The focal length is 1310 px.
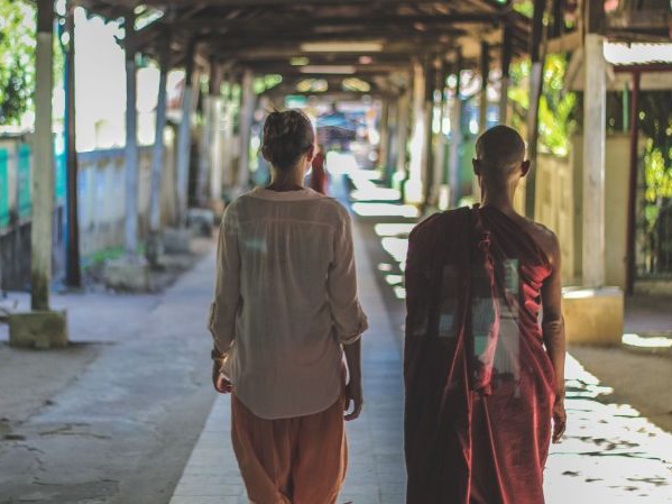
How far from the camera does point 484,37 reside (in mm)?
19429

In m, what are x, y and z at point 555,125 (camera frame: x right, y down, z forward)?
(3.17, -1.83, 18.95)

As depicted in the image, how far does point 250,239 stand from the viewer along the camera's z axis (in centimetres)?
406

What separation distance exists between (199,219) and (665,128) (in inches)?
447

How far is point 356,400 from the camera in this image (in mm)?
4231

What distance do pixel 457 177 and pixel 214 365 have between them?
19830 mm

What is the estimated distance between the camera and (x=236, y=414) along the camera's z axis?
13.7 feet

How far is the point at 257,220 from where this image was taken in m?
4.05

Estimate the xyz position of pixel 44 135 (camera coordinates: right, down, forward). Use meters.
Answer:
(-2.36, -0.94, 10.48)

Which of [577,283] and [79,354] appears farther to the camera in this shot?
[577,283]

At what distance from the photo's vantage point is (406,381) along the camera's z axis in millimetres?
4100

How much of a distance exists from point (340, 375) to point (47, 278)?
22.3 feet

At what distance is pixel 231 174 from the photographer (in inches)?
1393

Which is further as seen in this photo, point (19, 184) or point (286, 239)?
point (19, 184)

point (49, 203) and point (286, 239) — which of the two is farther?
point (49, 203)

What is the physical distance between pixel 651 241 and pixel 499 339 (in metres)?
9.65

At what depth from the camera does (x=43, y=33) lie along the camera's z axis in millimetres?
10434

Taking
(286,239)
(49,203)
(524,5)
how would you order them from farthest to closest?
(524,5) → (49,203) → (286,239)

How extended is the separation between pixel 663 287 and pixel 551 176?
213cm

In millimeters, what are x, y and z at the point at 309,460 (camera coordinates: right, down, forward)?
(-85, 662, 4140)

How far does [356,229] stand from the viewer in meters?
24.3

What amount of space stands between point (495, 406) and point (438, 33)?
1729 centimetres

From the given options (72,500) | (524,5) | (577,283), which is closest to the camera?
(72,500)
